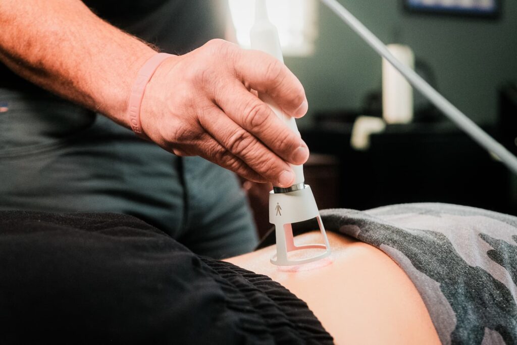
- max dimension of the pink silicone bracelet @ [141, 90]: 3 in
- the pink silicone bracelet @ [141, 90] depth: 24 in
